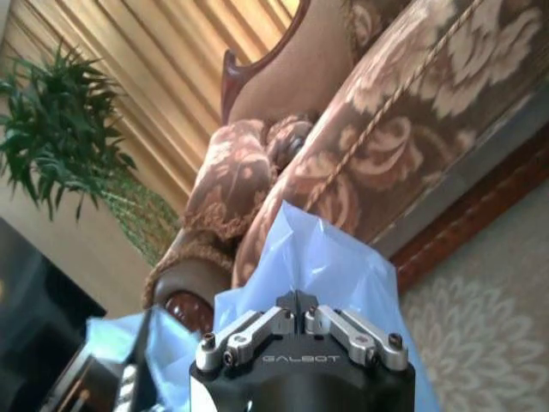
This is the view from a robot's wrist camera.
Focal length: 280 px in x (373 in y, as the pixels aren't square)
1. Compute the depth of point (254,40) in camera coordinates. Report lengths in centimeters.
approx. 202.0 cm
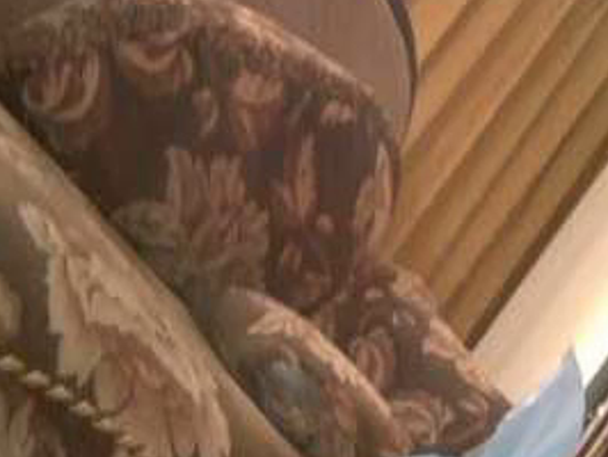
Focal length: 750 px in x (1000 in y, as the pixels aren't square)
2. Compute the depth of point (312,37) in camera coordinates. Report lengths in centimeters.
approx. 171.0 cm
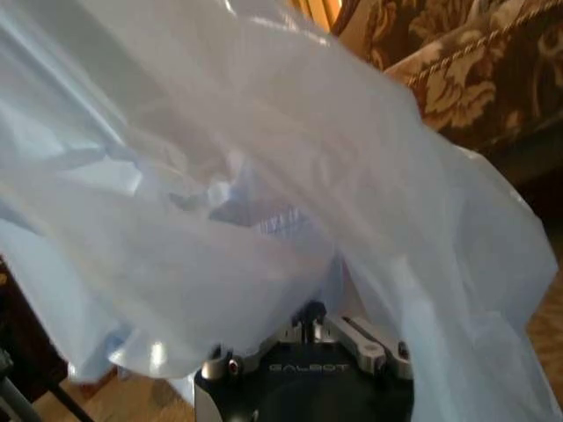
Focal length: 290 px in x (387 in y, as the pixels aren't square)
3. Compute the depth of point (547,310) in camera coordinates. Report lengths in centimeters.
approx. 59.5 cm
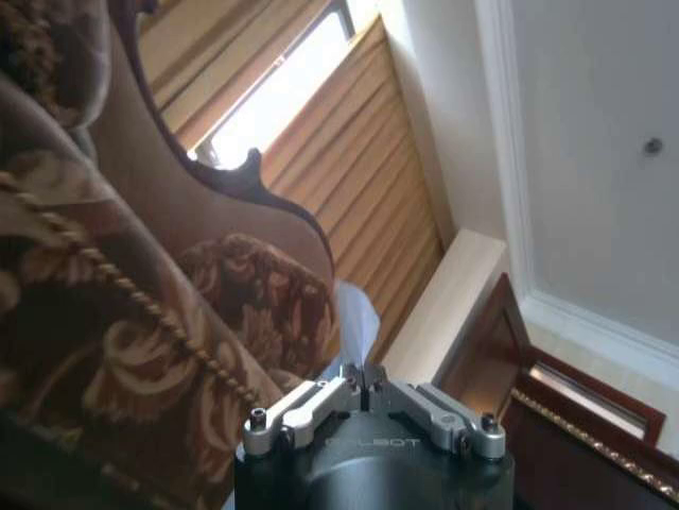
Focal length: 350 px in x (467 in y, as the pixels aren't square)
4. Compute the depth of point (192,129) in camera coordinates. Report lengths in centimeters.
approx. 184.6 cm
